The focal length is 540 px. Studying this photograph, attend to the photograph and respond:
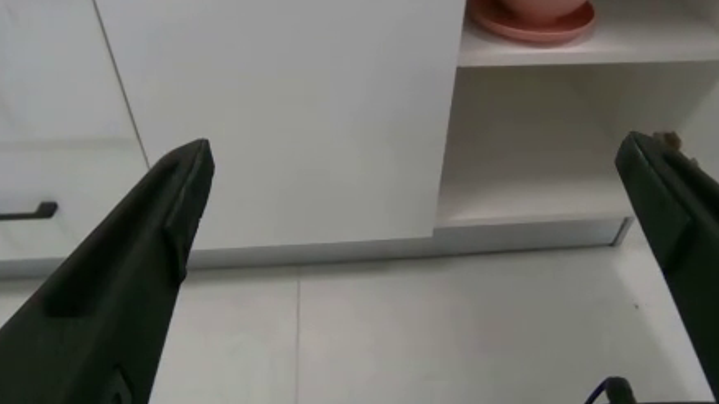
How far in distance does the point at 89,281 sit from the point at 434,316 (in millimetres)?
795

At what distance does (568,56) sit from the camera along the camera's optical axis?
66.9cm

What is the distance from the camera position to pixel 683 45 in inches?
26.86

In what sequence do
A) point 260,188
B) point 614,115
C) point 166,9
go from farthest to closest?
point 614,115, point 260,188, point 166,9

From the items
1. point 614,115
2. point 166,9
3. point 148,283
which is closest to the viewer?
point 148,283

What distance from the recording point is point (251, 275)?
2.945ft

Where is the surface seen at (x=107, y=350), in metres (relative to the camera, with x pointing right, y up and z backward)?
(-0.036, -0.021, -0.079)

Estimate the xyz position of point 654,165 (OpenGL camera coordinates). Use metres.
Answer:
(0.063, 0.008, -0.112)

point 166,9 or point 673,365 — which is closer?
point 166,9

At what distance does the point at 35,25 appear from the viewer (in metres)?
0.575

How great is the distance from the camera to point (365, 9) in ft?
1.871

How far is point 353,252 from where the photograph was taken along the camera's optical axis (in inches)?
35.54

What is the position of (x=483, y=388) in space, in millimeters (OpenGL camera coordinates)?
(180, -268, -773)

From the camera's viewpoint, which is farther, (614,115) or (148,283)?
(614,115)

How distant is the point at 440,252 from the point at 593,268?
26.2 centimetres

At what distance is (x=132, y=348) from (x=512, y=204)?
2.718 ft

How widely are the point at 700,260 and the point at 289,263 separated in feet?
2.744

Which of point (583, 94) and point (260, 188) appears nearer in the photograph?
point (260, 188)

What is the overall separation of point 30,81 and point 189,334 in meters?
0.414

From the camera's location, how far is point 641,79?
869mm

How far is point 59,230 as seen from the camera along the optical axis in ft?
2.543

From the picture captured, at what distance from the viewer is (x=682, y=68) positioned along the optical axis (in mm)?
772

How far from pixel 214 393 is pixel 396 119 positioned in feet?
1.504
